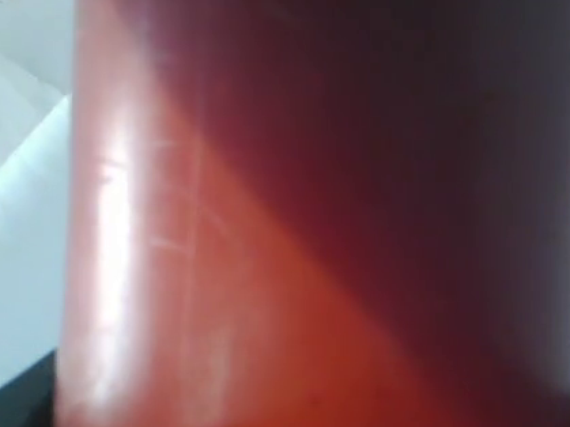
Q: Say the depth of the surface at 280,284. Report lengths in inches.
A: About 3.0 in.
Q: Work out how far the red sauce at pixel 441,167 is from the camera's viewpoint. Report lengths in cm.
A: About 7.6 cm.
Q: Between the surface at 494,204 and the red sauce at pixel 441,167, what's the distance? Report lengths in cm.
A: About 0.9 cm.
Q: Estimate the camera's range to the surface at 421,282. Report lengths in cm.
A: About 7.6 cm.
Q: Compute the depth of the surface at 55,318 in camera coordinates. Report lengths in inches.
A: About 13.8 in.
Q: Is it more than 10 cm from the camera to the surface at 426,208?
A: No.
